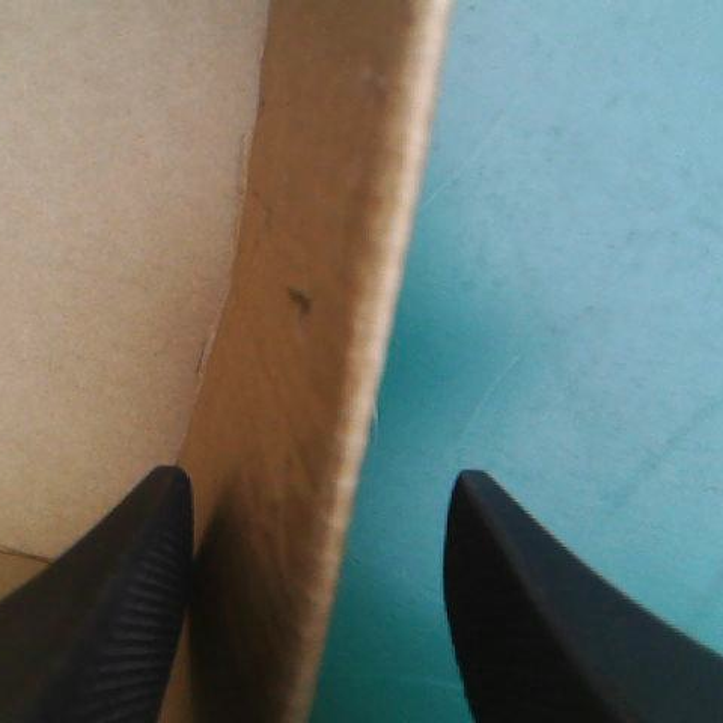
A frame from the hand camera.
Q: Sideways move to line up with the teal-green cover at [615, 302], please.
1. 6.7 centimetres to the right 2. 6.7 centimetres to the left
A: 1. 6.7 centimetres to the right
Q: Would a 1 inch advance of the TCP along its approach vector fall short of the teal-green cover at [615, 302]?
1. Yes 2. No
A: 1. Yes
